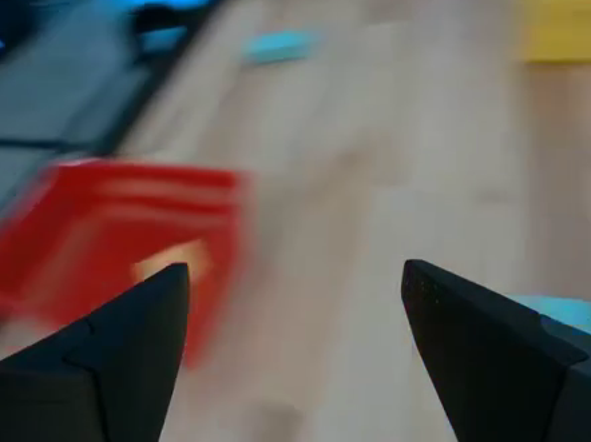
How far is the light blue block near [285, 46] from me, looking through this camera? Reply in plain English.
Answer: In this image, the depth of the light blue block near [285, 46] is roughly 41.9 cm.
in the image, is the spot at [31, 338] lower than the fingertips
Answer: Yes.
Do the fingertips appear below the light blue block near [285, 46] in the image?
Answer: Yes.
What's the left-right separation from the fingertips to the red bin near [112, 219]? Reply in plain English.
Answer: The lateral move that lines the hand up with the red bin near [112, 219] is 11.7 cm left.
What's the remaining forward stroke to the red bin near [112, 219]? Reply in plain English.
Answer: The red bin near [112, 219] lies ahead of the gripper tips, along the gripper axis, by 20.4 cm.
